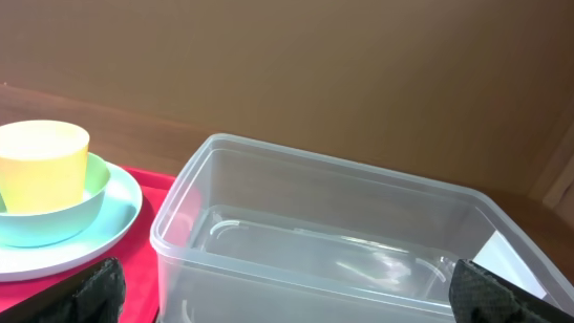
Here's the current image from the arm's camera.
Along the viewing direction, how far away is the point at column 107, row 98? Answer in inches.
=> 23.5 in
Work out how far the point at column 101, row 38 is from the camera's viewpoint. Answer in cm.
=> 54.9 cm
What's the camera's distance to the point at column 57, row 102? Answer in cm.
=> 57.3 cm
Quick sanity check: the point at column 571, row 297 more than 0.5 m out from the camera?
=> No
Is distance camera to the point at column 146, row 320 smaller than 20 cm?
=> No
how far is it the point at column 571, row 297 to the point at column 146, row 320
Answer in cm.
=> 32.4 cm
